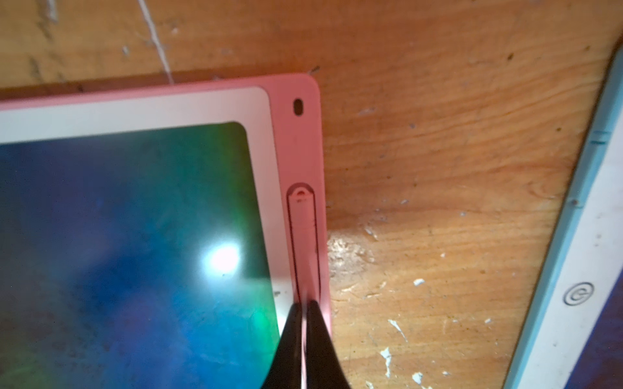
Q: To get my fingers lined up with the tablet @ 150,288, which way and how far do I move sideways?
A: Estimate: 6.8 cm to the left.
